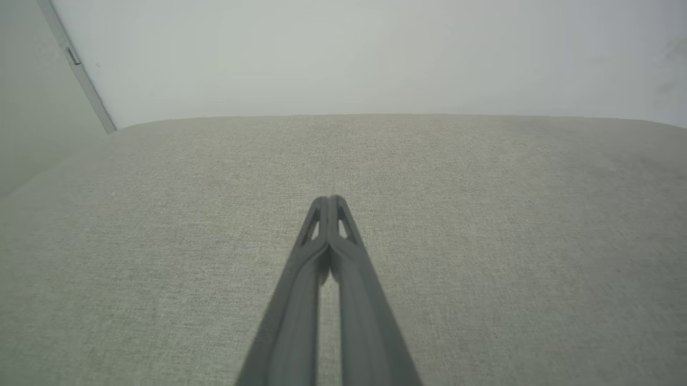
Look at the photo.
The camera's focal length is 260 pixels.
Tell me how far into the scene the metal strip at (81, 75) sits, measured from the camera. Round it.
Close to 60 cm.

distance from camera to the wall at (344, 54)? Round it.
About 58 cm.

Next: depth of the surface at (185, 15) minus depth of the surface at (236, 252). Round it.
33 cm behind.

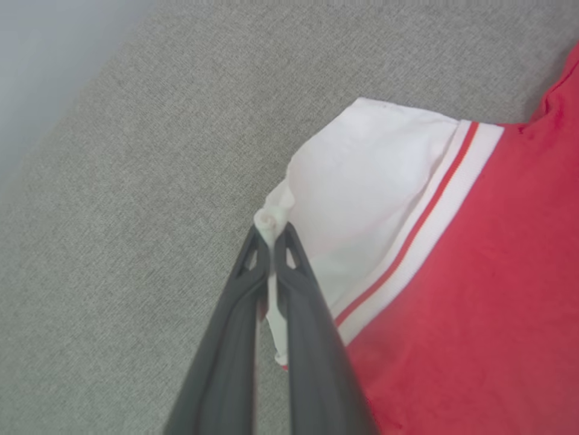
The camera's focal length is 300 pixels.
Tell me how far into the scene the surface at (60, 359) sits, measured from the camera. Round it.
Close to 19 cm.

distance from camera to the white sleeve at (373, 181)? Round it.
About 16 cm.

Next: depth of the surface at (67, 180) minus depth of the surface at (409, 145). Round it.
5 cm behind.

